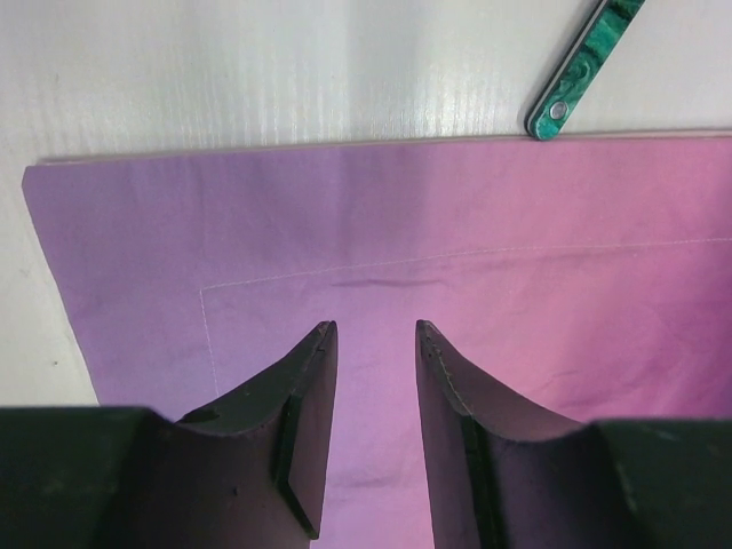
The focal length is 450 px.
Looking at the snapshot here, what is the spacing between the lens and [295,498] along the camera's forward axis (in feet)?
0.24

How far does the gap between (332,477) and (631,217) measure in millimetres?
193

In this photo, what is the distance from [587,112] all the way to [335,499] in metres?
0.22

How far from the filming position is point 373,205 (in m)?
0.17

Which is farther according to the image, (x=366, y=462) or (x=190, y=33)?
(x=366, y=462)

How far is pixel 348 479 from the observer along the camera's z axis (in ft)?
0.77

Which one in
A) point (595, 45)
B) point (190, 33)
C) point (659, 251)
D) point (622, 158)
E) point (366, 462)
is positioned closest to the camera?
point (190, 33)

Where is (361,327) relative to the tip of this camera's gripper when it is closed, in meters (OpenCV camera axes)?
(-0.005, 0.004, 0.046)

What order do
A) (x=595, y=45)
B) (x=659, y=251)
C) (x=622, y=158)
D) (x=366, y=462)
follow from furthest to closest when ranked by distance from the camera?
(x=366, y=462) > (x=659, y=251) > (x=622, y=158) > (x=595, y=45)

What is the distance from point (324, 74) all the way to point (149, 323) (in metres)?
0.12

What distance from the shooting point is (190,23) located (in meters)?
0.14

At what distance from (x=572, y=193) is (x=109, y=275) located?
185 mm

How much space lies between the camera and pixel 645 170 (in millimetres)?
188

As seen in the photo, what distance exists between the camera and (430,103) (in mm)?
159

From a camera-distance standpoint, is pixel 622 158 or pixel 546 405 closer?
pixel 622 158

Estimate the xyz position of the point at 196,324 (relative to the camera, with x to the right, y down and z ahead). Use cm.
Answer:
(-7.1, 2.0, 17.9)

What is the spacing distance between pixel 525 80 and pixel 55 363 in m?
0.21

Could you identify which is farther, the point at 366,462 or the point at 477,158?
the point at 366,462

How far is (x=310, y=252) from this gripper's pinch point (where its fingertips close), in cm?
4.6

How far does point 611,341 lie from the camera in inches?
8.95

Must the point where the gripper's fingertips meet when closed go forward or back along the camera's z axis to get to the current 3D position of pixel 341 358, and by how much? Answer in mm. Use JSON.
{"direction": "forward", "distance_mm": 51}

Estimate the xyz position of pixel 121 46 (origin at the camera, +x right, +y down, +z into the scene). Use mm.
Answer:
(-76, -69, 134)

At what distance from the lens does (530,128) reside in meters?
0.17

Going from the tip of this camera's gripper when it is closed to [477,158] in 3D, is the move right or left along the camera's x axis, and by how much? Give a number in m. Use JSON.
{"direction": "right", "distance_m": 0.040}

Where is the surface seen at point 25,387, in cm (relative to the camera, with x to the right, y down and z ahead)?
(-13.9, 4.5, 17.7)

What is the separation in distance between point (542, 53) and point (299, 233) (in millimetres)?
110

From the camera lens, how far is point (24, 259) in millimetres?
156
